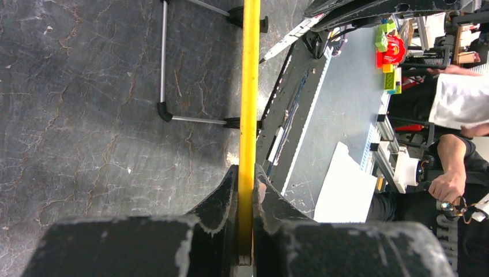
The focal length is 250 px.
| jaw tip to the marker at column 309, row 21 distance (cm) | 17 |
